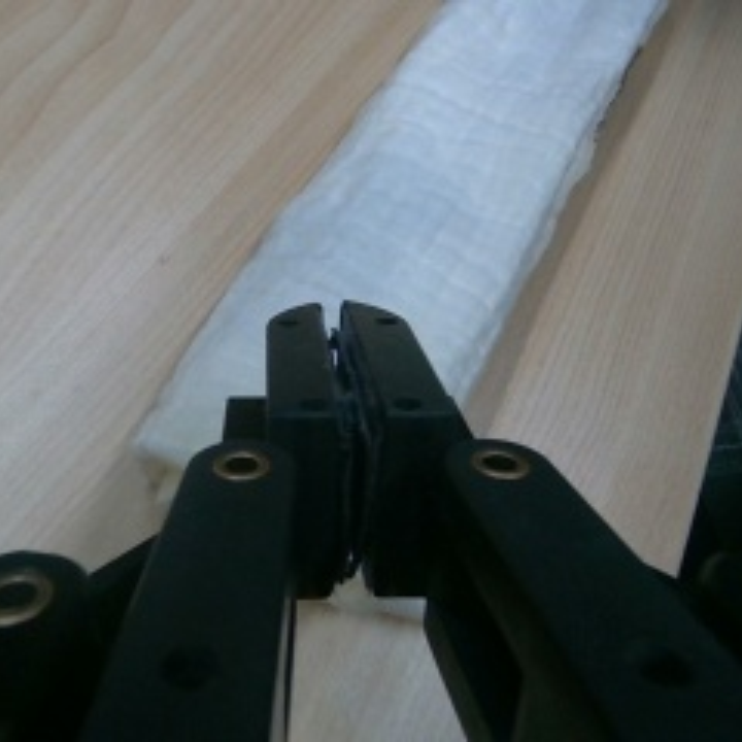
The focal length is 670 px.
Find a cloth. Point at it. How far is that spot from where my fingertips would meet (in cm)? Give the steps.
Where the fingertips would meet: at (344, 382), depth ≈ 11.2 cm
Cloth: at (412, 230), depth ≈ 20.0 cm
Forward = object depth − fingertip depth = 20.0 − 11.2 = 8.8 cm
Right of the fingertips ≈ 2.8 cm
Down from the fingertips ≈ -4.4 cm
Distance = √(forward² + right² + down²) = √(8.8² + 2.8² + (-4.4)²) = 10.2 cm
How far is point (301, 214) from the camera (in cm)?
20.1
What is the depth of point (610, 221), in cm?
21.7
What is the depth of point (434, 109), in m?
0.221
